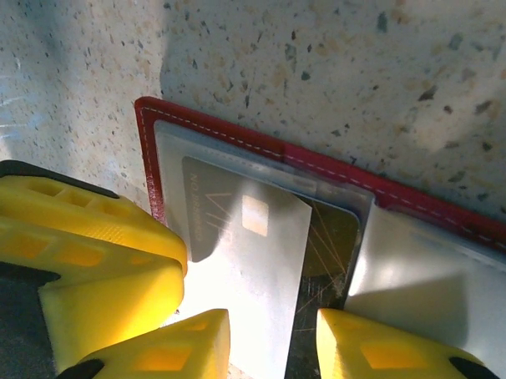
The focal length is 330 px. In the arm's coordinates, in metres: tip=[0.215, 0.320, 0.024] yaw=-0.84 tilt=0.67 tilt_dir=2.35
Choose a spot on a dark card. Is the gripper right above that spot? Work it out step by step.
Dark card: pixel (327, 243)
Going straight down, the gripper lands at: (291, 306)
Error right in the image ≈ 0.010 m
Error up in the image ≈ 0.028 m
Image right, in the arm's axes = (cos(yaw), sin(yaw)) = (cos(-0.84), sin(-0.84)) = (0.667, -0.745)
Image up, in the arm's axes = (-sin(yaw), cos(yaw)) = (0.745, 0.667)
Move = error right × image right + error up × image up = 0.010 × (0.667, -0.745) + 0.028 × (0.745, 0.667) = (0.028, 0.011) m
Target = tip + move = (0.215, 0.320) + (0.028, 0.011) = (0.243, 0.331) m
Length of the move = √(0.028² + 0.011²) = 0.030 m
Lined up (within 0.02 m)? 0.030 ≥ 0.02, so no
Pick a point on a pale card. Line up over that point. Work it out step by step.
Pale card: pixel (250, 259)
Going straight down, the gripper lands at: (291, 306)
Error right in the image ≈ -0.015 m
Error up in the image ≈ 0.012 m
Image right, in the arm's axes = (cos(yaw), sin(yaw)) = (cos(-0.84), sin(-0.84)) = (0.667, -0.745)
Image up, in the arm's axes = (-sin(yaw), cos(yaw)) = (0.745, 0.667)
Move = error right × image right + error up × image up = -0.015 × (0.667, -0.745) + 0.012 × (0.745, 0.667) = (-0.001, 0.019) m
Target = tip + move = (0.215, 0.320) + (-0.001, 0.019) = (0.214, 0.339) m
Length of the move = √((-0.001)² + 0.019²) = 0.019 m
Lined up before moving (within 0.02 m)? 0.019 < 0.02, so yes
